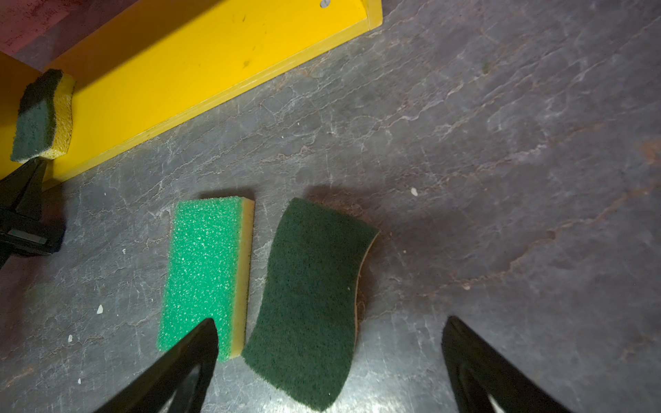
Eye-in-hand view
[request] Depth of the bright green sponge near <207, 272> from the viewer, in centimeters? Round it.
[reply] about 18 cm
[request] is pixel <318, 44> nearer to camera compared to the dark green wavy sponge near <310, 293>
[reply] no
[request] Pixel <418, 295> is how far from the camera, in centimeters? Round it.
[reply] about 15 cm
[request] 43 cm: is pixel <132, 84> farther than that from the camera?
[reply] no
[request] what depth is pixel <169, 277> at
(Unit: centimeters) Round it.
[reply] about 19 cm
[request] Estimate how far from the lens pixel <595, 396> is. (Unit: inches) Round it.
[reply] about 5 in
